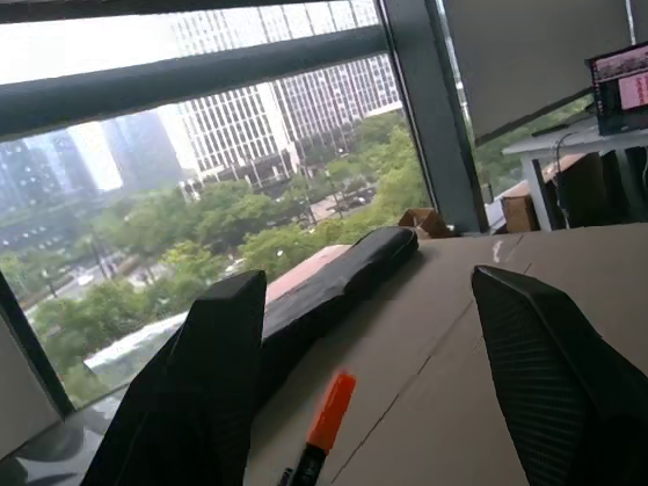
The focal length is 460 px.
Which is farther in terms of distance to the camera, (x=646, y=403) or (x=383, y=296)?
(x=383, y=296)

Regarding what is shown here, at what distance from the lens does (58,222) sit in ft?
3.802

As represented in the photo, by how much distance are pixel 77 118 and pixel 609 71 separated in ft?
4.229

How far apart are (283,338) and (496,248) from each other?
0.331 meters

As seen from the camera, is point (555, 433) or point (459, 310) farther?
point (459, 310)

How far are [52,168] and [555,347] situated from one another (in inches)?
51.51

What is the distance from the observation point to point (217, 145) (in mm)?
1398

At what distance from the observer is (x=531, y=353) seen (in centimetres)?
7.4

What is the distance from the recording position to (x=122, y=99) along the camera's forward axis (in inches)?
45.36

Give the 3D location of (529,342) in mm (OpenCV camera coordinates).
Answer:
(34, 17, 75)

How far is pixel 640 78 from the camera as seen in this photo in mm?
1068

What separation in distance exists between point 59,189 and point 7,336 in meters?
0.411

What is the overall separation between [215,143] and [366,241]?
2.704 feet

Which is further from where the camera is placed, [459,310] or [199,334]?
[459,310]

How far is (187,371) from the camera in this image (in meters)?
0.068

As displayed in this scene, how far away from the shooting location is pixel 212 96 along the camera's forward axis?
1378mm

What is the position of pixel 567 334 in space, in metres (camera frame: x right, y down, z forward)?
(0.037, 0.014, 0.069)

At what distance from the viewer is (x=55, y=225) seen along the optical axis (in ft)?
3.793

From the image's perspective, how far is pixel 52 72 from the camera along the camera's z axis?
1.029m

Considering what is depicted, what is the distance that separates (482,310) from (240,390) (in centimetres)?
5.2

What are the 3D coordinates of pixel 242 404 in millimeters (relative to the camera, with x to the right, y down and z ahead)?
(-14, 29, 80)
